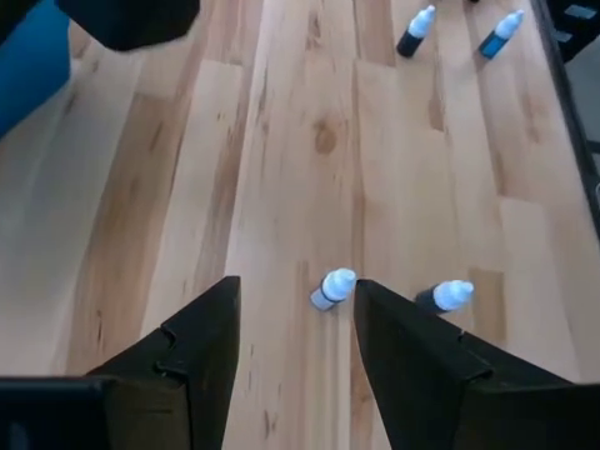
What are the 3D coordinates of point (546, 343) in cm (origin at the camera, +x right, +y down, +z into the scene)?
(18.7, 9.0, 31.9)

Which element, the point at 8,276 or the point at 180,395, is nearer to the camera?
the point at 180,395

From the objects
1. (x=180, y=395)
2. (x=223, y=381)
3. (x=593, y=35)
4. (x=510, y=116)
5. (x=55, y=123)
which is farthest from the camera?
(x=593, y=35)

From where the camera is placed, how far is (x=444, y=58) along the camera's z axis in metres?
0.436

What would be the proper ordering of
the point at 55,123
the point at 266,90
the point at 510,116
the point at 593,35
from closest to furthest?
the point at 55,123 → the point at 266,90 → the point at 510,116 → the point at 593,35

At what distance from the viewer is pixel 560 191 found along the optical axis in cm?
39.6

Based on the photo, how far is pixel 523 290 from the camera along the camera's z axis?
0.334 metres

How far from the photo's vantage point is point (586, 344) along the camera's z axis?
33.0 cm

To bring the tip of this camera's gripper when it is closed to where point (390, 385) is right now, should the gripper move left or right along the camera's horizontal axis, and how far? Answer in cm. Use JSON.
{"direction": "right", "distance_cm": 1.7}

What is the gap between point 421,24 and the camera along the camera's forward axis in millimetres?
388

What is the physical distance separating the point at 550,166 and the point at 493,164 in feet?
0.220

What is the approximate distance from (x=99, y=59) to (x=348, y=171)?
0.723ft

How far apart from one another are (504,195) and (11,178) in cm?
39.1

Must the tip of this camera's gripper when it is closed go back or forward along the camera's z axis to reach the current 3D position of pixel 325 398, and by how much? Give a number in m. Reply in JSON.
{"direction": "forward", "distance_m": 0.144}

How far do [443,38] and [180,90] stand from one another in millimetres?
297

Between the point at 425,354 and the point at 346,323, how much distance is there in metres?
0.211

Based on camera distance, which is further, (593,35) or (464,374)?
(593,35)

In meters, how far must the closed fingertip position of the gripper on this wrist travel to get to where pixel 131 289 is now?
0.176

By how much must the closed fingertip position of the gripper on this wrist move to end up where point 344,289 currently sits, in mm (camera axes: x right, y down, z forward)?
(24, 18, 135)

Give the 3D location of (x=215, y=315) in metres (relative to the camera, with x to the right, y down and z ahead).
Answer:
(-0.017, 0.018, 0.079)

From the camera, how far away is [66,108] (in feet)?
0.942

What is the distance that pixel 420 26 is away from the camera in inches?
15.35

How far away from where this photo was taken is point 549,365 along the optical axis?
0.311 metres

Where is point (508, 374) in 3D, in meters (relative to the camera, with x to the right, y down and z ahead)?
(0.031, 0.023, 0.063)

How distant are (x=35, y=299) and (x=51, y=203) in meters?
0.065

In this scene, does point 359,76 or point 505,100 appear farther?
point 505,100

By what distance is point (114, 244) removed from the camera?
0.256m
